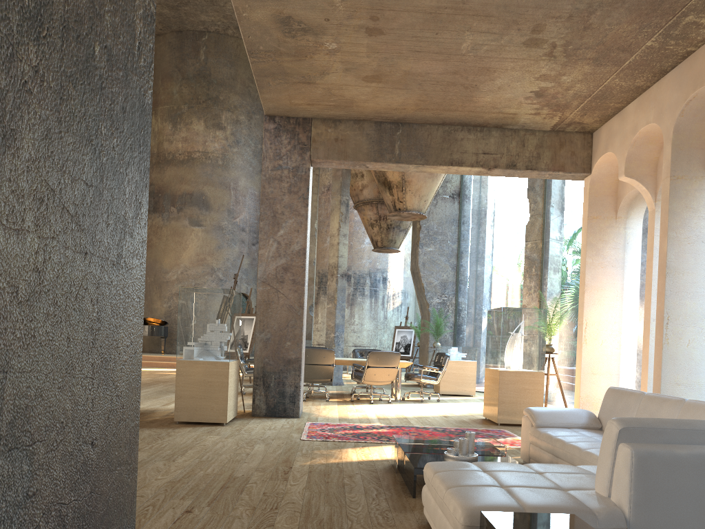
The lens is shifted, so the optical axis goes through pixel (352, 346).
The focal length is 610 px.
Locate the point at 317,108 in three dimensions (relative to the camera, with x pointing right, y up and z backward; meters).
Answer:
(-0.43, 2.92, -7.42)

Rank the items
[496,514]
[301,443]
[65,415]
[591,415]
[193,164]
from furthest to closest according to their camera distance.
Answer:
[193,164]
[301,443]
[591,415]
[496,514]
[65,415]

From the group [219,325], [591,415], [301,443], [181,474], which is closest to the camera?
[181,474]

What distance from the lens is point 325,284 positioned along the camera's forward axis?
2131 cm

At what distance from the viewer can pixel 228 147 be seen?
21260 millimetres

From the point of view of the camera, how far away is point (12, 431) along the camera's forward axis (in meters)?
0.71

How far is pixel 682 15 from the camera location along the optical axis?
506 centimetres

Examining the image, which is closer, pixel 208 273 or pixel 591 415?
pixel 591 415

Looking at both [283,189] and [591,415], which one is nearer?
[591,415]

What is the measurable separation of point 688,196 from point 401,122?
3.52 m

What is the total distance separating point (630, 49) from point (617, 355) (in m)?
3.79

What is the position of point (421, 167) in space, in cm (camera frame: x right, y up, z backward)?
(89, 233, -790)

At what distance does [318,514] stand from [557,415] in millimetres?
2474

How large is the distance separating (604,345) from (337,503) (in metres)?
5.50

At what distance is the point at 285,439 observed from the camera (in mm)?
6052

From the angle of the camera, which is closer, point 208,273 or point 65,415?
point 65,415

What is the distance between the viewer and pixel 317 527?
3251 mm

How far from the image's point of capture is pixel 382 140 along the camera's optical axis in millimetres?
7774

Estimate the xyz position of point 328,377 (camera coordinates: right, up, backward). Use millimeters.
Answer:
(-405, -520, -10017)

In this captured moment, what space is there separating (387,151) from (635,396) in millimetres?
4594

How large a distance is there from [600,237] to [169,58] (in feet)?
60.6

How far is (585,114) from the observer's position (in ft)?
23.8

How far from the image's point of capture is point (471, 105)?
23.4 feet
